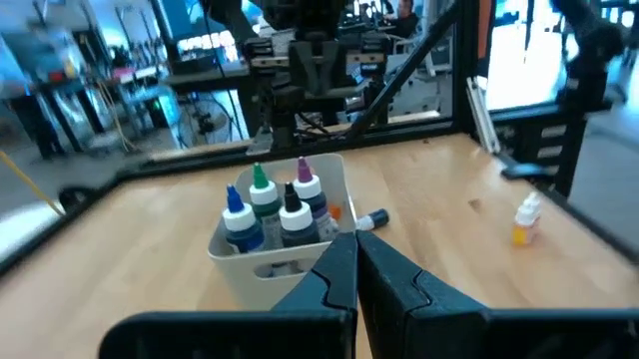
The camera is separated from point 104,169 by 3358 mm.
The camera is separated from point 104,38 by 3788 mm.
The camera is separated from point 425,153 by 588 mm.
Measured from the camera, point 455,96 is 621 mm away.
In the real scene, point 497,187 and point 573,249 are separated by 139 mm, point to point.
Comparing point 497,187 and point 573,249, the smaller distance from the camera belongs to point 573,249.
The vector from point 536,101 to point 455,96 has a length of 209 mm.
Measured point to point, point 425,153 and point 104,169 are 3713 mm apart.
